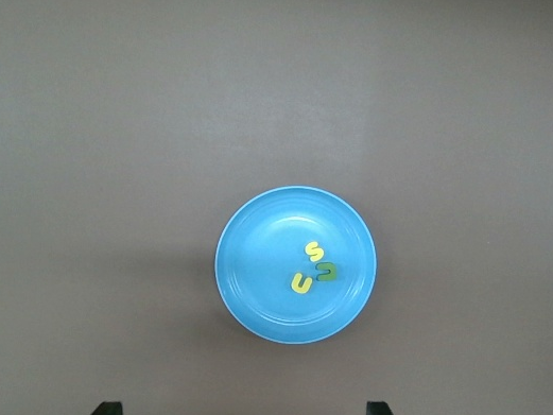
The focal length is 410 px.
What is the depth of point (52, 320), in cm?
53.3
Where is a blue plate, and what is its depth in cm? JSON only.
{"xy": [295, 263], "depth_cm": 52.0}
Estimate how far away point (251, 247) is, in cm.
51.6
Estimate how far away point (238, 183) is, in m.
0.508
